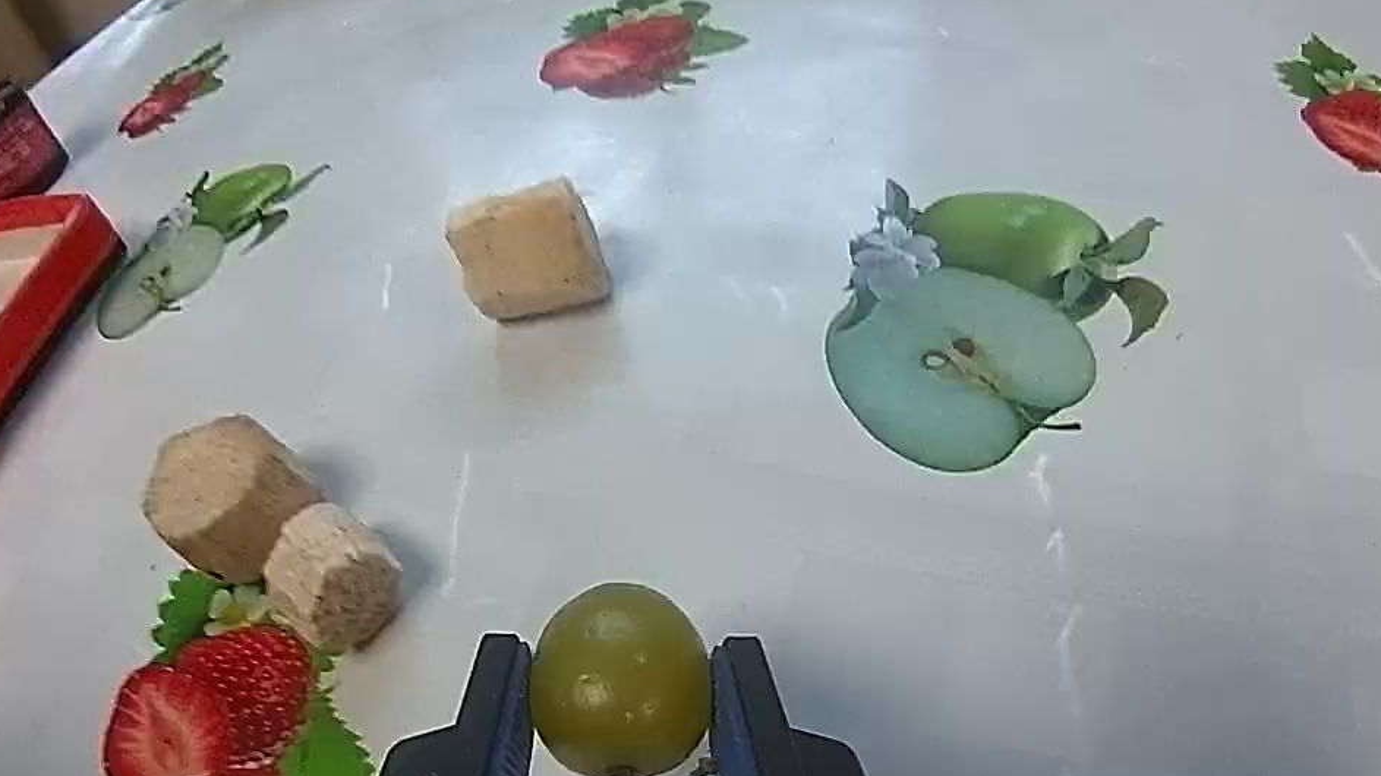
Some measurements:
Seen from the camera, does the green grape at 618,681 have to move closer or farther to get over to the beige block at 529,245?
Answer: Farther
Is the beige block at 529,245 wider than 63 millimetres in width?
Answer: No
